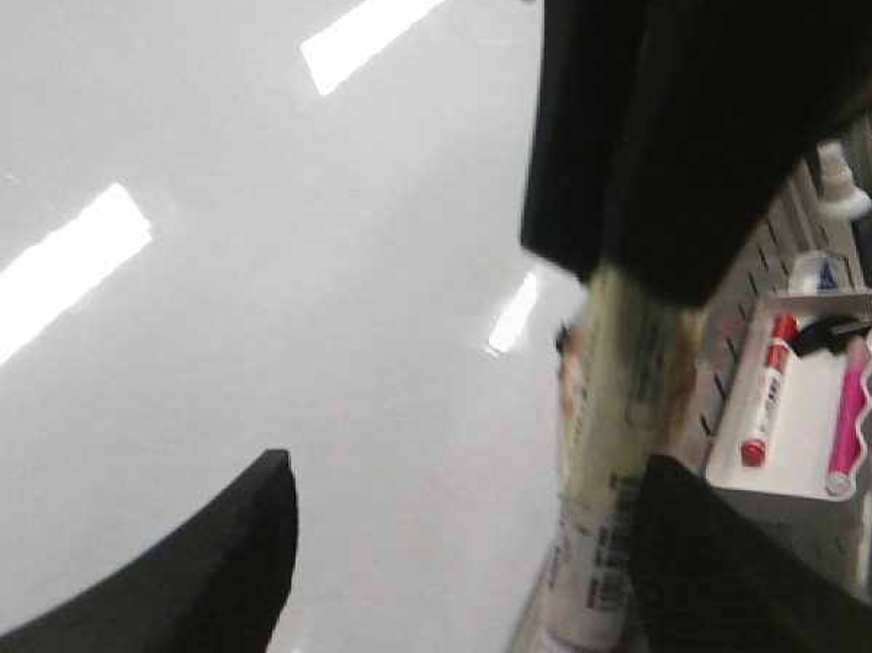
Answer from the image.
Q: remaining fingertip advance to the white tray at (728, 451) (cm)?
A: Around 30.6 cm forward.
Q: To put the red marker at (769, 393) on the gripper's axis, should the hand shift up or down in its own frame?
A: Shift down.
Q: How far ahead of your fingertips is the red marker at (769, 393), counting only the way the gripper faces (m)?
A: 0.348 m or so.
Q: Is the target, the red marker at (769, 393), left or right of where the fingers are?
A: Right.
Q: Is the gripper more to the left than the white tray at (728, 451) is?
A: Yep.
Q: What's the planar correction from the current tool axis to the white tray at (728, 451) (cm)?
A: Move 17.5 cm right and 18.6 cm down.
